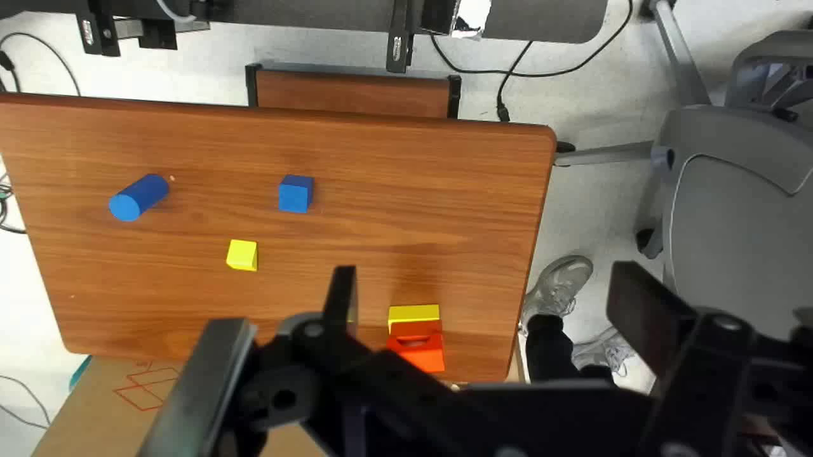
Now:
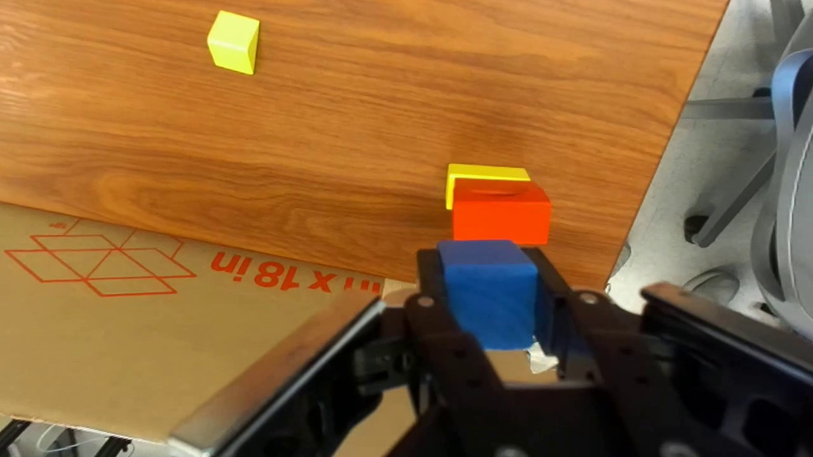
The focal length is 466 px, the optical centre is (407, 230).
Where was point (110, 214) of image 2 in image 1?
[175, 355]
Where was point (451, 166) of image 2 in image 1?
[390, 309]
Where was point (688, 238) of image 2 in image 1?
[640, 251]
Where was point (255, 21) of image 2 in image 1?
[254, 243]
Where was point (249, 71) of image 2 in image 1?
[253, 269]
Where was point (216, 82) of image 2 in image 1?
[233, 277]
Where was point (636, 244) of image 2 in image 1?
[597, 259]
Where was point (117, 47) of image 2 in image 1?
[169, 264]
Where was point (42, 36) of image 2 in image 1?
[122, 263]
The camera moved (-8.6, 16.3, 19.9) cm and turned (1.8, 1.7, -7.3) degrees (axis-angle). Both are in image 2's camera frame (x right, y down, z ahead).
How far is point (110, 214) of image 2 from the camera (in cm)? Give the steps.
Match in image 1: (175, 355)
Lens distortion: small
Corrected for the turn = (175, 355) rotated by (-1.8, -1.7, 7.3) degrees = (140, 341)
Disparity in y = 341 − 214 = 127 px
Pixels from centre = 341 − 230 = 111 px
Depth = (focal length × move down − pixels from centre × move ahead) ÷ disparity = (466 × 16.3 − 111 × 19.9) ÷ 127 = (7595.8 − 2208.9) ÷ 127 = 5386.9 ÷ 127 = 42.4 cm
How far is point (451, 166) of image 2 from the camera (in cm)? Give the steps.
Match in image 1: (390, 309)
Lens distortion: small
Corrected for the turn = (390, 309) rotated by (-1.8, -1.7, 7.3) degrees = (365, 321)
Disparity in y = 321 − 166 = 155 px
Pixels from centre = 321 − 230 = 91 px
Depth = (focal length × move down − pixels from centre × move ahead) ÷ disparity = (466 × 16.3 − 91 × 19.9) ÷ 155 = (7595.8 − 1810.9) ÷ 155 = 5784.9 ÷ 155 = 37.3 cm
